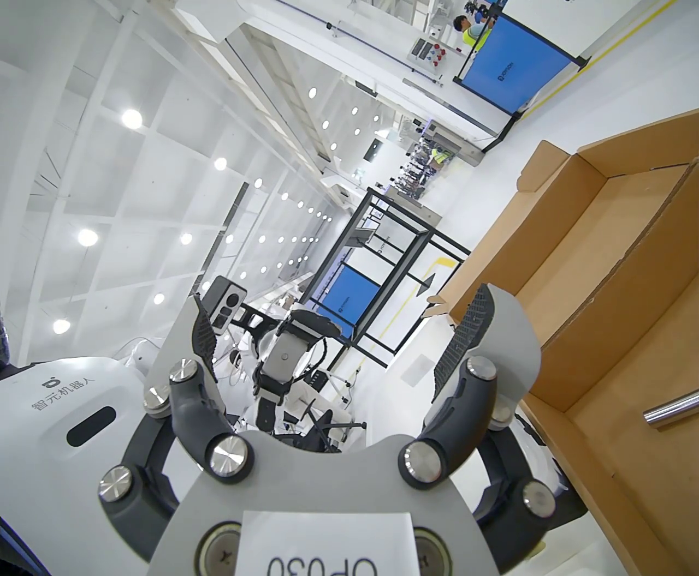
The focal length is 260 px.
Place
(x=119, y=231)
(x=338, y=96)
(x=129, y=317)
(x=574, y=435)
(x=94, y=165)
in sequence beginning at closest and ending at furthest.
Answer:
1. (x=574, y=435)
2. (x=94, y=165)
3. (x=119, y=231)
4. (x=129, y=317)
5. (x=338, y=96)

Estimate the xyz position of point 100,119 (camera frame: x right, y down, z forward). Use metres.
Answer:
(-2.355, -1.392, 2.266)

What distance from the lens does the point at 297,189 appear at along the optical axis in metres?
5.28

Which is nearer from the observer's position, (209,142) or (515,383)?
(515,383)

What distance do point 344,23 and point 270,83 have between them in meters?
1.67

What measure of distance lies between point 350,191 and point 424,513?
520.5 centimetres

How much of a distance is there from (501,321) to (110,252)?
417.1 centimetres

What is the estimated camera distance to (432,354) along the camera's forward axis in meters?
0.43

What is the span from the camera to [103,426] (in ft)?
1.03

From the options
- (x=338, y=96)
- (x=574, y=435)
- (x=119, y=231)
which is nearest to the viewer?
(x=574, y=435)

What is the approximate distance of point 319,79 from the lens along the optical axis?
412.0 cm

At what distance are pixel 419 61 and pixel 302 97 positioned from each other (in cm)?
209.9

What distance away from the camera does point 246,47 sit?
3.15 meters

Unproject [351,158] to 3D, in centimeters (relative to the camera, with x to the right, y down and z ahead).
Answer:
(1.6, -210.3, 501.0)

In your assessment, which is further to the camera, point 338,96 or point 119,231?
point 338,96

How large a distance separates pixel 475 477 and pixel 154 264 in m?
4.48

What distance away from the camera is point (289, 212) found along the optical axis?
5.34 meters

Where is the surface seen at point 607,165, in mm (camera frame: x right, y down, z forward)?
(374, -149, 364)

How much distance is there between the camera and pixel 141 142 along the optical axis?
8.866 ft

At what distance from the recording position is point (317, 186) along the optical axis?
17.534 feet

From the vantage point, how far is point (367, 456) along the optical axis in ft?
0.20

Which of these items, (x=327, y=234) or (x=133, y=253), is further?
(x=327, y=234)

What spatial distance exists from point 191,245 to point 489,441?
4.73 metres
